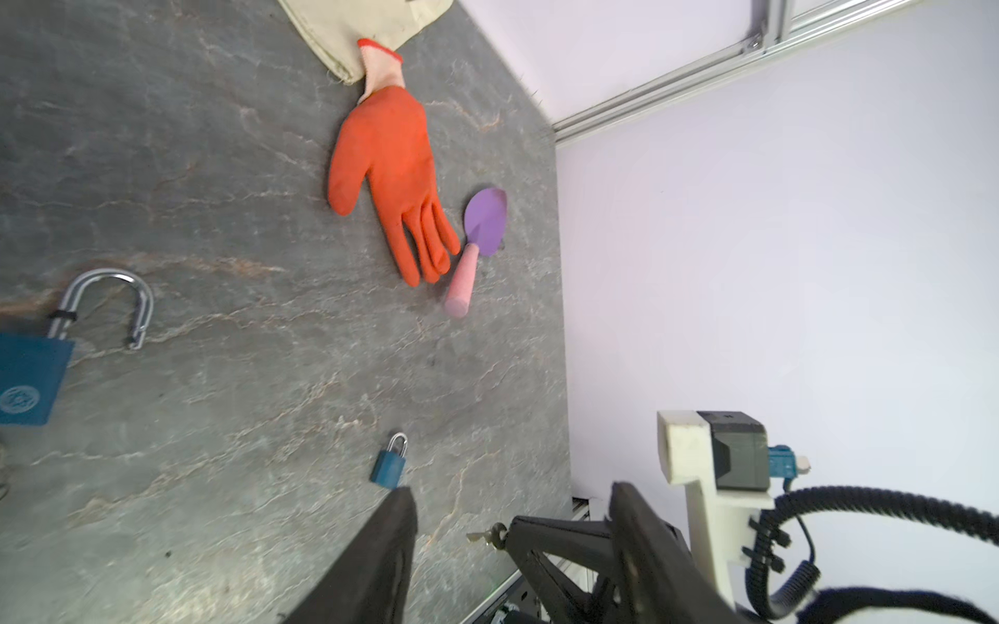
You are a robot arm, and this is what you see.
- If the blue metal padlock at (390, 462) were knocked directly away from the silver shackle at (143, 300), would it slide toward the left or right edge of the picture?
= right
- After mirroring the image horizontally, which of the two has the smaller x coordinate, the blue metal padlock or the silver shackle?
= the blue metal padlock
- Which would a tape measure from the camera show a bigger reading for, the silver shackle or the blue metal padlock?
= the blue metal padlock
